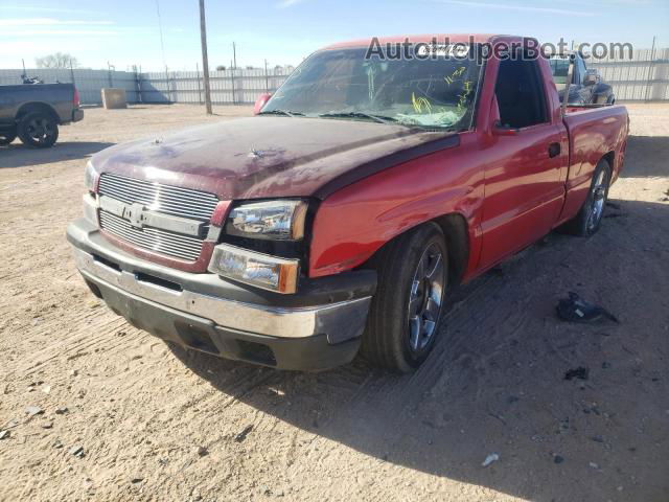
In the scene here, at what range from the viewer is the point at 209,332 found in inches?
103

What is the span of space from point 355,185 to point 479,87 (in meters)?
1.54

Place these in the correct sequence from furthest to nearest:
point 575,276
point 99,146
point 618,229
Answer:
point 99,146, point 618,229, point 575,276

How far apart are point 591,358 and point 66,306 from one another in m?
3.58

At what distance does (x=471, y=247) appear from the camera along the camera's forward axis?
3467mm

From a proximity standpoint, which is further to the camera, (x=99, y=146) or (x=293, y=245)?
(x=99, y=146)

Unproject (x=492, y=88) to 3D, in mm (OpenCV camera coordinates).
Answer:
(1035, -1062, 3705)

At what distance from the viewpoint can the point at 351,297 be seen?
2.57 m

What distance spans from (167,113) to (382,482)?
28260 mm

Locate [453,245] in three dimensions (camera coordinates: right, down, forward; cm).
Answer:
(73, -4, 347)

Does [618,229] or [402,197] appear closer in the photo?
[402,197]

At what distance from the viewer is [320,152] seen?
114 inches

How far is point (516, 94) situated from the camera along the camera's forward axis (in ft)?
13.8

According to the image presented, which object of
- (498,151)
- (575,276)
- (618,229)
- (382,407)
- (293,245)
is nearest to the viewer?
(293,245)

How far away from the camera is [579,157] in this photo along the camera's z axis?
4.94 meters

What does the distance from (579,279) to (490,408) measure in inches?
89.2

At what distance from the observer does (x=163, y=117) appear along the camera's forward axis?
82.0 feet

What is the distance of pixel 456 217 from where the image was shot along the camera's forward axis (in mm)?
3307

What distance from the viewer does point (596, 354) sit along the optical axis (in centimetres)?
356

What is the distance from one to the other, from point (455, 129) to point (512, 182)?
2.07 feet

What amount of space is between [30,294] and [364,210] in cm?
299

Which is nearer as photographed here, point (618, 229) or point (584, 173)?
point (584, 173)

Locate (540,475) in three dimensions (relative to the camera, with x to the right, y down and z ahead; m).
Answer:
(0.91, 0.99, 2.49)
